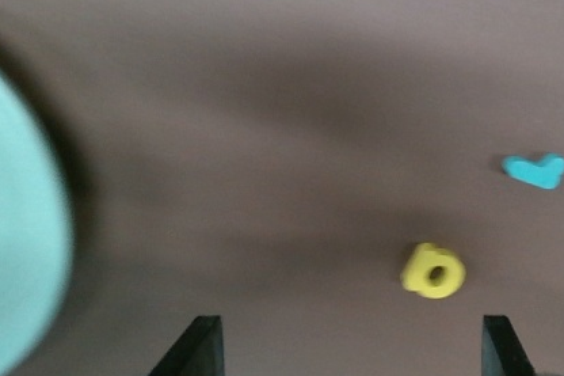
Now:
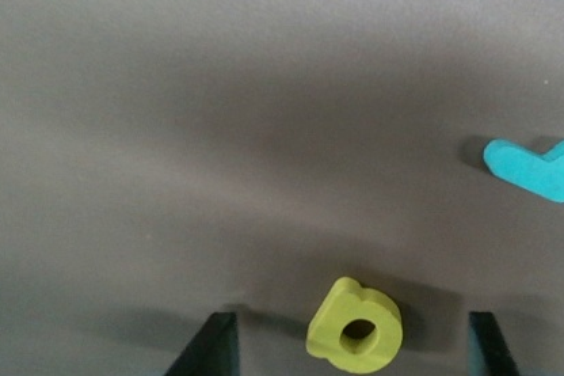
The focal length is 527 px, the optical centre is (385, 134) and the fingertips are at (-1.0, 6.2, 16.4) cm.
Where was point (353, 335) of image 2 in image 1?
[432, 275]
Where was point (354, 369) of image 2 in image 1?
[434, 296]
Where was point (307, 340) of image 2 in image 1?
[405, 280]
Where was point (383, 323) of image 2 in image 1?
[452, 267]
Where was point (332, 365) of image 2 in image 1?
[419, 295]
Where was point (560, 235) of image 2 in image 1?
[550, 208]
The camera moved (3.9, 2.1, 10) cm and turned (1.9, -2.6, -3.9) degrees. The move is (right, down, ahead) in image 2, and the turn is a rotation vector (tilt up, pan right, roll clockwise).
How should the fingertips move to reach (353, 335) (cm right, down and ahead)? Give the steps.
Same point in image 1: (432, 275)
Lens distortion: small
Corrected for the turn = (432, 275) rotated by (-1.9, 2.6, 3.9) degrees = (446, 298)
Parallax in x = 446 - 353 = 93 px
Pixels from centre = 446 - 385 = 61 px
Depth = (focal length * move right - pixels from centre * move ahead) / parallax = (527 * 3.9 - 61 * 10) / 93 = (2055.3 - 610) / 93 = 1445.3 / 93 = 15.5 cm
Right of the camera = (x - centre x) * depth / focal length = (353 - 385) * 15.5 / 527 = -0.9 cm
Down from the camera = (y - centre y) * depth / focal length = (335 - 134) * 15.5 / 527 = 5.9 cm
Offset = (right, down, depth) - fingertips = (-0.9, 5.9, 15.5) - (-1.0, 6.2, 16.4) = (0.1, -0.3, -0.9) cm
Between the fingers? yes
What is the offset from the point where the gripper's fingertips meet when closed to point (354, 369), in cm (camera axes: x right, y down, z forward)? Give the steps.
Same point in image 1: (434, 296)
Lens distortion: small
Corrected for the turn = (434, 296) rotated by (-1.9, 2.6, 3.9) degrees = (447, 320)
Parallax in x = 447 - 354 = 93 px
Pixels from centre = 447 - 385 = 62 px
Depth = (focal length * move right - pixels from centre * move ahead) / parallax = (527 * 3.9 - 62 * 10) / 93 = (2055.3 - 620) / 93 = 1435.3 / 93 = 15.4 cm
Right of the camera = (x - centre x) * depth / focal length = (354 - 385) * 15.4 / 527 = -0.9 cm
Down from the camera = (y - centre y) * depth / focal length = (369 - 134) * 15.4 / 527 = 6.9 cm
Offset = (right, down, depth) - fingertips = (-0.9, 6.9, 15.4) - (-1.0, 6.2, 16.4) = (0.1, 0.7, -1.0) cm
Between the fingers? yes
